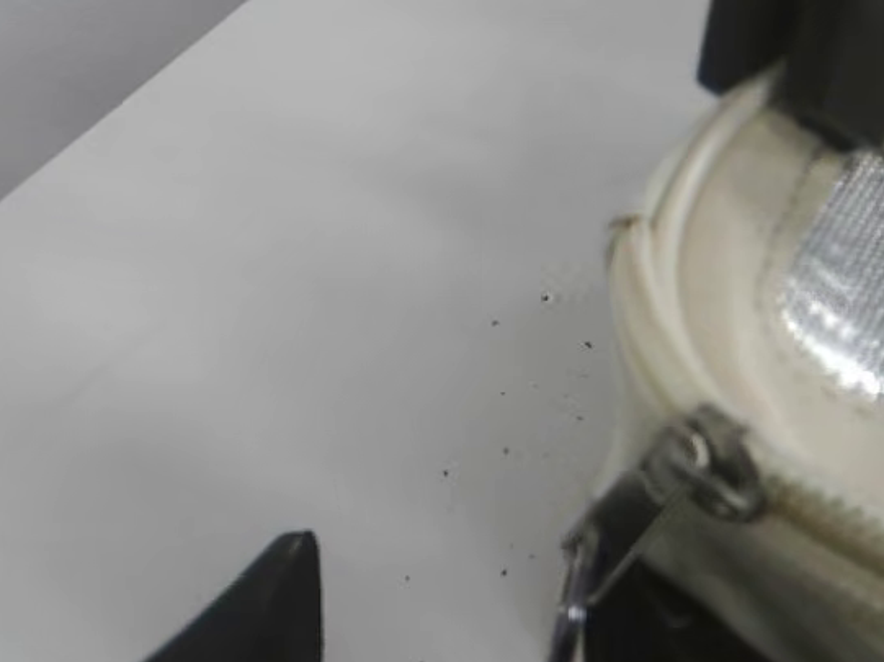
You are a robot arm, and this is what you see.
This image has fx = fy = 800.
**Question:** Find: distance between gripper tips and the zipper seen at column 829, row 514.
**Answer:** 5.9 cm.

